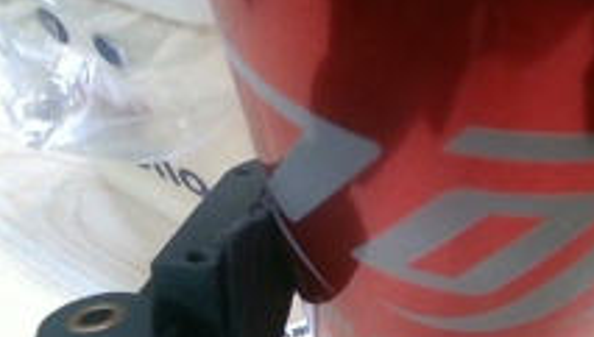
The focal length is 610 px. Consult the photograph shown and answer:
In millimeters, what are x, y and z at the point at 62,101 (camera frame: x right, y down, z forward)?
(-76, -23, 218)

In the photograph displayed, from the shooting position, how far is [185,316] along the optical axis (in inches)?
2.92

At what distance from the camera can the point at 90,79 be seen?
21.5 cm

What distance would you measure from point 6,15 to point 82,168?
0.382ft

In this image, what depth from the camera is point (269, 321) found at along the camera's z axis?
0.09 m

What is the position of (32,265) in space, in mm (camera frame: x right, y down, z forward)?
(-112, 42, 289)

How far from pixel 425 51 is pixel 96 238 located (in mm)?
274

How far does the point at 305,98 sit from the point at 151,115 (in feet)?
0.49

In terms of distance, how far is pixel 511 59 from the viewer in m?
0.04

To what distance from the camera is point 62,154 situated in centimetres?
33.5

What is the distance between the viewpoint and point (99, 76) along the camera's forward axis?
0.21 metres

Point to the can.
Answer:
[489,121]

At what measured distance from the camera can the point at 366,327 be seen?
7.3cm

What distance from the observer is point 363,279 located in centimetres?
6.6

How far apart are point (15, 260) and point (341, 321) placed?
25.0cm
